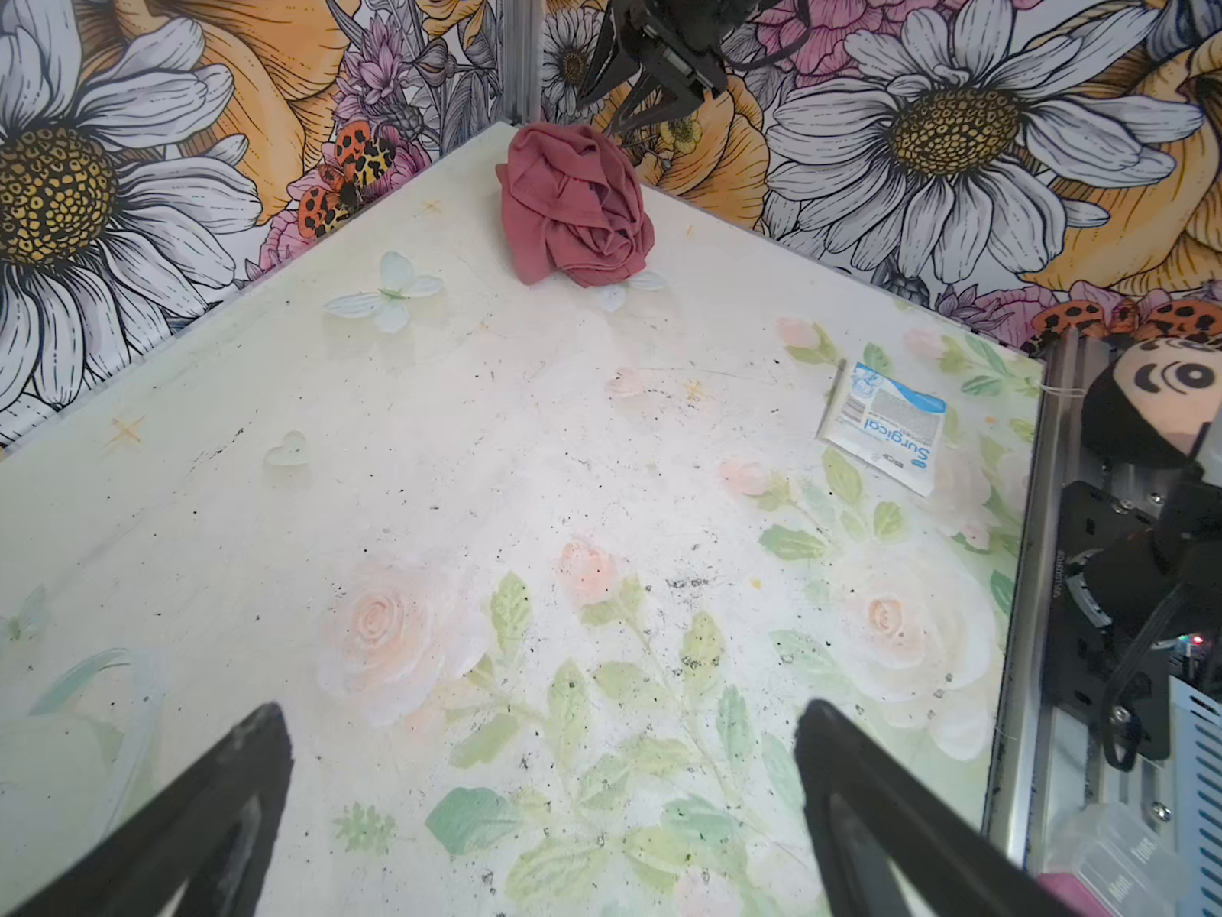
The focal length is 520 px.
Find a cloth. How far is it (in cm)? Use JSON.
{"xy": [577, 224], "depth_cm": 51.4}
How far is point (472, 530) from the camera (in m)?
0.397
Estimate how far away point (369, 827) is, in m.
0.297
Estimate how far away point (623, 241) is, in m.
0.525
